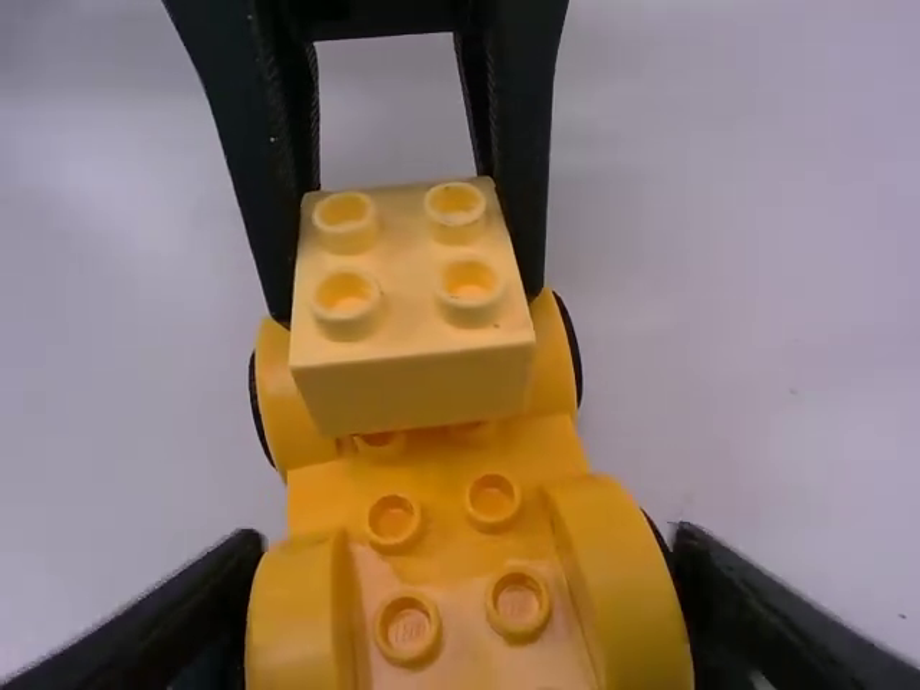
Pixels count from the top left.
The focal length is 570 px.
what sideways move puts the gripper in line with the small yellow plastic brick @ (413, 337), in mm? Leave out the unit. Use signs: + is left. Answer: 7
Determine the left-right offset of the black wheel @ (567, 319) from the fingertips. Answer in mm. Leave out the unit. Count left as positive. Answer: -19
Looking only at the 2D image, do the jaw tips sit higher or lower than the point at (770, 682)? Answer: higher
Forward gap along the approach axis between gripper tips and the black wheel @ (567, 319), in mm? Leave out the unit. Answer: 29
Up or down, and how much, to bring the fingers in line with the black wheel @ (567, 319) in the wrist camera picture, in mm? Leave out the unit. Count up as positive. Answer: 32
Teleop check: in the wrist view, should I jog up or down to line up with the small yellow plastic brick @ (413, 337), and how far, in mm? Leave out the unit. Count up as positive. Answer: 42
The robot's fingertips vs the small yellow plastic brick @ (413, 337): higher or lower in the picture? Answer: lower
